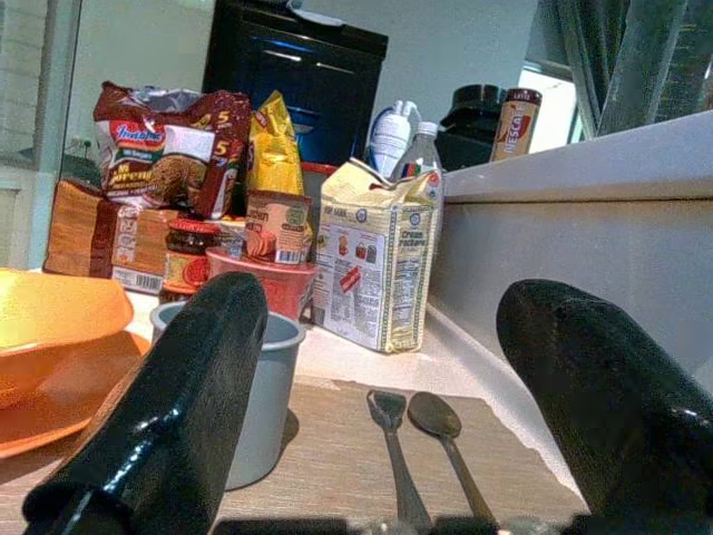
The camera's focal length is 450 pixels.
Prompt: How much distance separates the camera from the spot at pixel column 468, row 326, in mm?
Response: Roughly 545 mm.

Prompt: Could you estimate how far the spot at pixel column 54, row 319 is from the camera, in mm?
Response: Somewhere near 276 mm.

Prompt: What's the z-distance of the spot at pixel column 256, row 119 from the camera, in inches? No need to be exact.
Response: It's about 23 in away.

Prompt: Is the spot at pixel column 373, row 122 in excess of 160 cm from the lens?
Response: No

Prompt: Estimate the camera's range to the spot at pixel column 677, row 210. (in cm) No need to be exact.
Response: It's 27 cm away.

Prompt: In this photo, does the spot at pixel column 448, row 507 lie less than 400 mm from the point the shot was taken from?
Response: Yes

